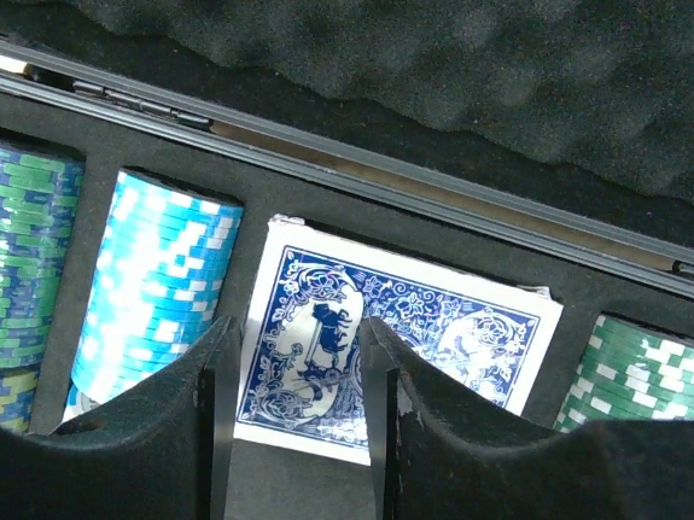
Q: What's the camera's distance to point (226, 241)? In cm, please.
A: 15.4
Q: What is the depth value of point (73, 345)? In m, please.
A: 0.164
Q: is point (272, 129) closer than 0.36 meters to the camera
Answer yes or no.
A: Yes
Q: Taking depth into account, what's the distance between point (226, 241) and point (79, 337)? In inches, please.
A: 2.4
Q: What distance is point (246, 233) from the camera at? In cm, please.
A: 16.0
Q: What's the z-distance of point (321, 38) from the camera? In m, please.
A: 0.147
